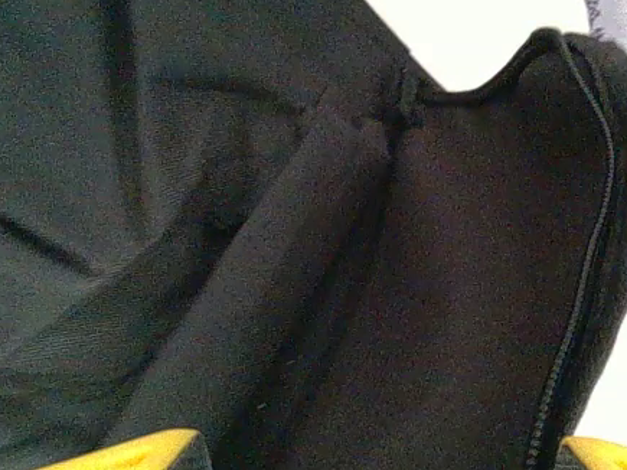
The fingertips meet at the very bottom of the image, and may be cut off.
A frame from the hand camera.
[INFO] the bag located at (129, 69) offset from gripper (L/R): Left by 11 centimetres
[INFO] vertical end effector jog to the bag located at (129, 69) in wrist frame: Up by 4 centimetres
